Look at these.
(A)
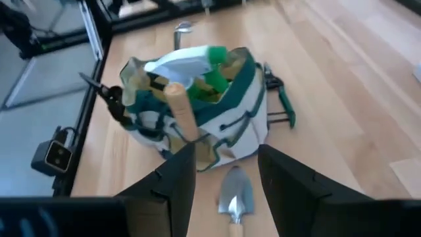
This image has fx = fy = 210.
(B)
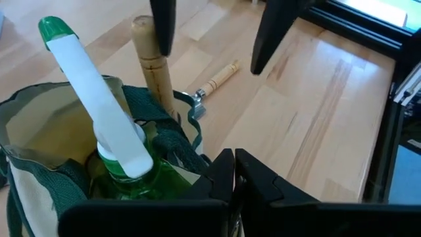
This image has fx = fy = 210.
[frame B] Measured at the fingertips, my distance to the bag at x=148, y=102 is 2.7 in.
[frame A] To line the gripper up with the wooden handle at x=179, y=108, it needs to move 1.4 in left.
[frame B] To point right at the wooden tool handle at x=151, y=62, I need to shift 1.8 in left and 1.8 in up.
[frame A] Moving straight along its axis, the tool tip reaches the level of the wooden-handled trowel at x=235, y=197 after 5.5 in.
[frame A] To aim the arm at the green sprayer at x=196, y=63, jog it 0.9 in left and 1.3 in up.
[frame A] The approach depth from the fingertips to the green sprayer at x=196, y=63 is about 4.1 in.
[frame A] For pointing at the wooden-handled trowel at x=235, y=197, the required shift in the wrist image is down.
